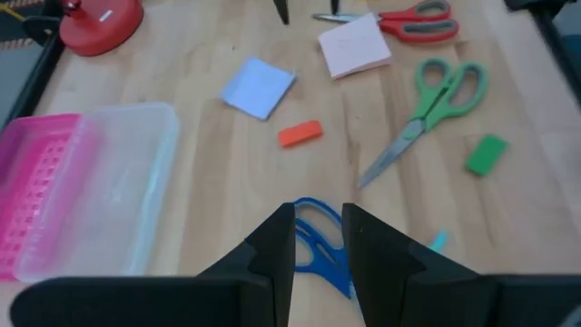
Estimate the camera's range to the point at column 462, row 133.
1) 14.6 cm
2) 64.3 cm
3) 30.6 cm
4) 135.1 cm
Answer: 3)
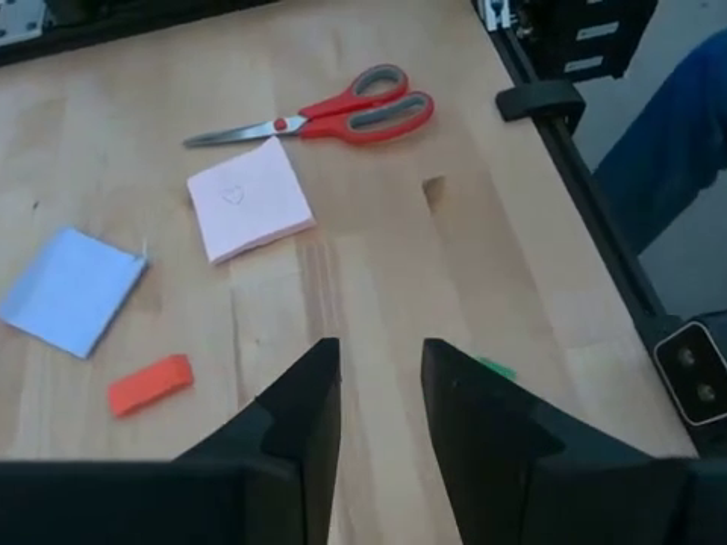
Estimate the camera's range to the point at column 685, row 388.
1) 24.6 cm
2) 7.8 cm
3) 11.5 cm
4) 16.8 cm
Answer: 1)
